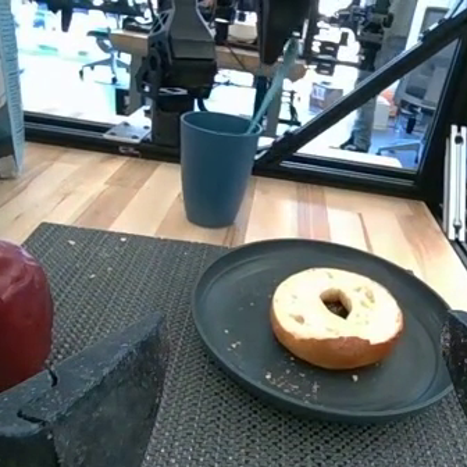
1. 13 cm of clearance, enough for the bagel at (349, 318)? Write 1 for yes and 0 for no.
1
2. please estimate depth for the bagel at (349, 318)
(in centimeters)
31.6 cm.
